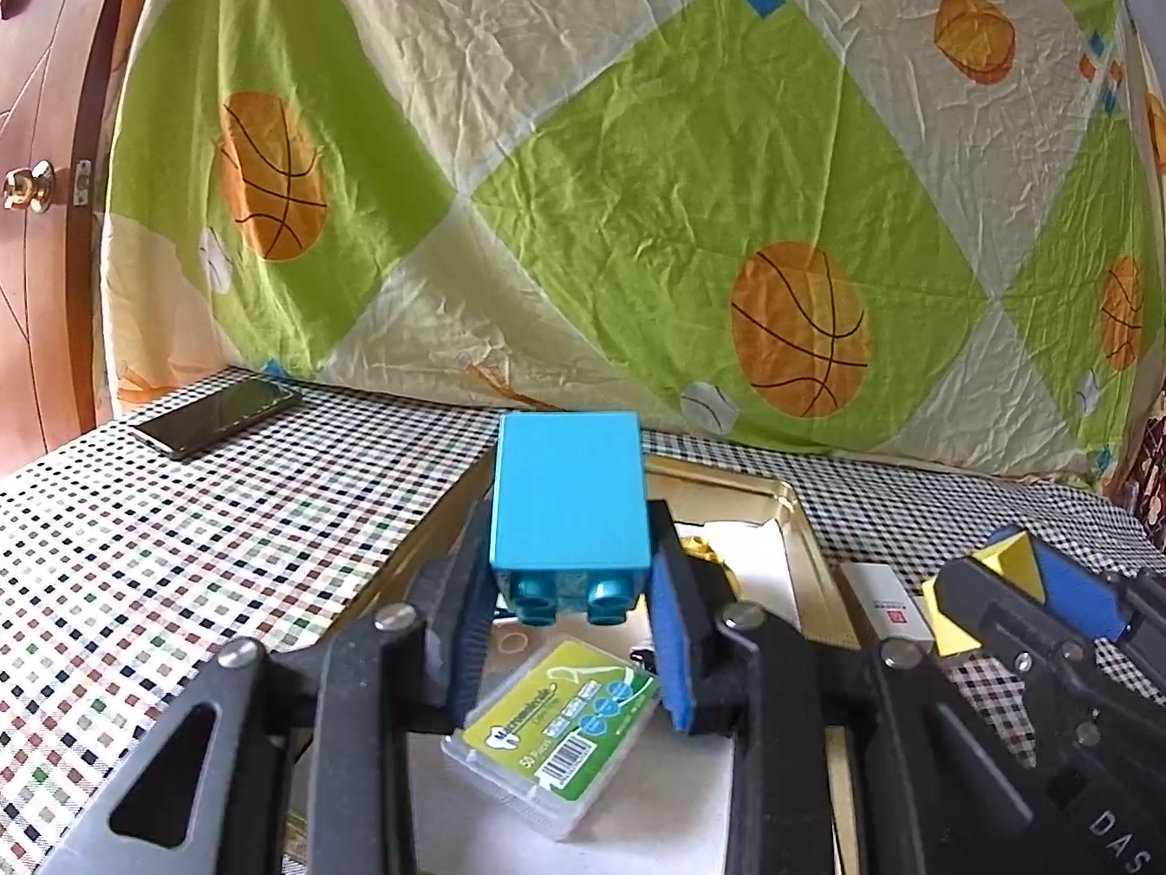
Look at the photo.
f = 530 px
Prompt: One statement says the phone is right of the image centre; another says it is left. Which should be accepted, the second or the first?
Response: the second

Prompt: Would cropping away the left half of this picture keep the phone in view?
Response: no

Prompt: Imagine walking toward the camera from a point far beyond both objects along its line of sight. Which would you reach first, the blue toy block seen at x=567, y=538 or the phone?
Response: the phone

